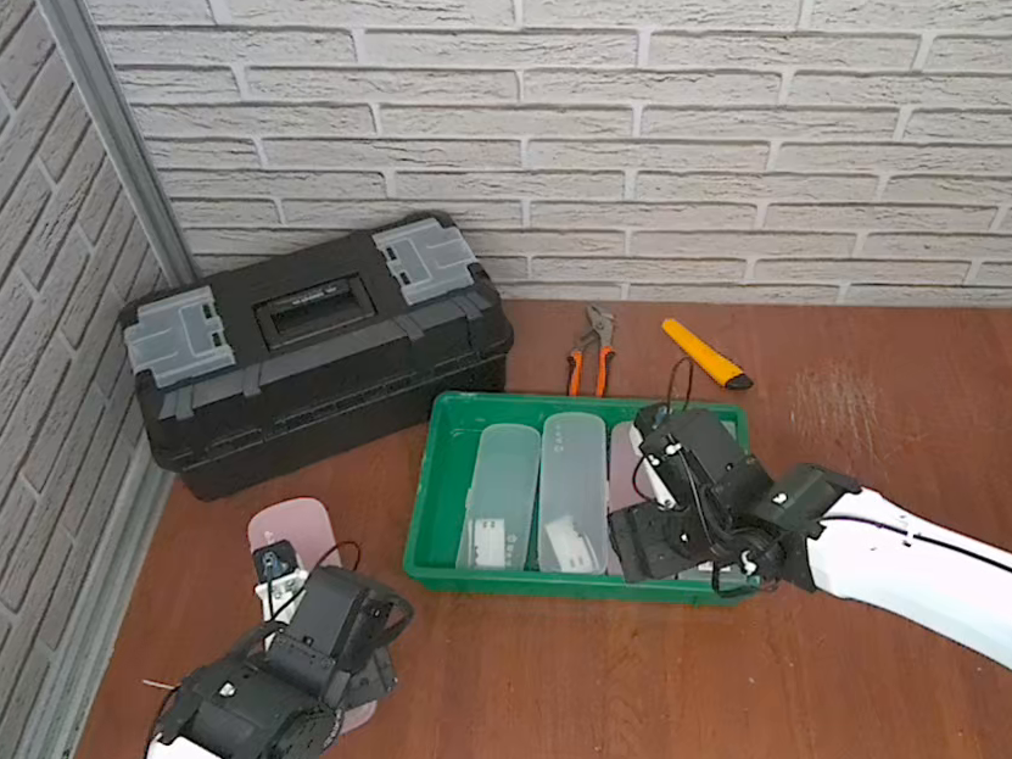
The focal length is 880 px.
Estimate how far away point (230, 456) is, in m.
0.952
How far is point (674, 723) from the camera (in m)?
0.875
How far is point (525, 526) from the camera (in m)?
0.995
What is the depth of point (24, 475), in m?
0.883
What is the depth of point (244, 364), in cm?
92.9
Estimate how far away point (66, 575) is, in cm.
96.5
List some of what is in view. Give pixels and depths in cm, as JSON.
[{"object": "clear frosted pencil case", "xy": [495, 534], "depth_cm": 98.4}, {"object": "orange handled pliers", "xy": [603, 323], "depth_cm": 120.5}, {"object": "black plastic toolbox", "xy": [234, 372], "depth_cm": 92.8}]
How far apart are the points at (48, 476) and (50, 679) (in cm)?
22.0
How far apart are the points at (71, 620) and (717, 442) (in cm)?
76.7
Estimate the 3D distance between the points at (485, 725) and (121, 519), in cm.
53.4
